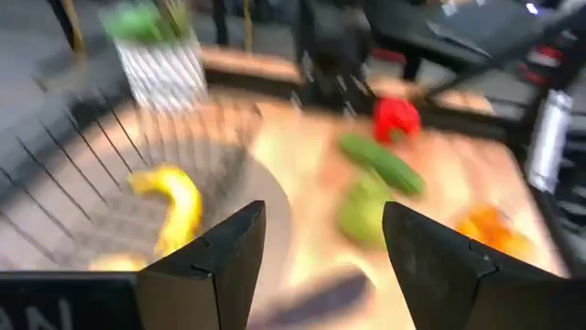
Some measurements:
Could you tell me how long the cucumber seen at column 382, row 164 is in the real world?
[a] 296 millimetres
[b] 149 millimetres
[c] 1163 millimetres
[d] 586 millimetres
b
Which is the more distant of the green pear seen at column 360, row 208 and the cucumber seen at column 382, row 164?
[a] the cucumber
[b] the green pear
a
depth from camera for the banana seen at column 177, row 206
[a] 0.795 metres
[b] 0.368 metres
b
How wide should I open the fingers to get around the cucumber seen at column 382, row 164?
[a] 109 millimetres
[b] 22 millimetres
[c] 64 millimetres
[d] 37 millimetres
d
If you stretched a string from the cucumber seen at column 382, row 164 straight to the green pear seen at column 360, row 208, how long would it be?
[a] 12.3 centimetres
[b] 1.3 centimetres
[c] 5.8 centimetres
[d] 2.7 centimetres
a
